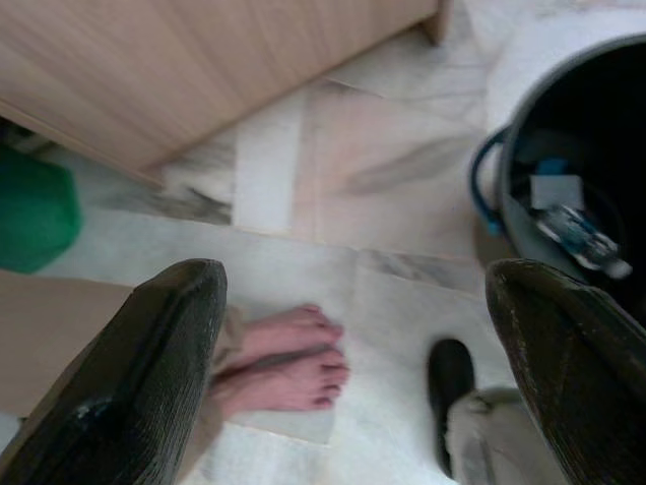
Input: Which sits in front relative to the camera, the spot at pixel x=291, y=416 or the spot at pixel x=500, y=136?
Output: The spot at pixel x=500, y=136
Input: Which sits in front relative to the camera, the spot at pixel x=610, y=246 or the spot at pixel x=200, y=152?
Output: The spot at pixel x=610, y=246
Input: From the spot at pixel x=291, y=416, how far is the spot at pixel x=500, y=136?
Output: Around 49.5 cm
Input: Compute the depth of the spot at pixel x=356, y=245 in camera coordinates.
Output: Around 67.4 cm
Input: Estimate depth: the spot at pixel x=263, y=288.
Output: Around 69.0 cm
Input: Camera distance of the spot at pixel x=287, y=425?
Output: Around 64.1 cm
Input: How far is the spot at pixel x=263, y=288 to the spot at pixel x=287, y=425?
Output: Around 21.7 cm
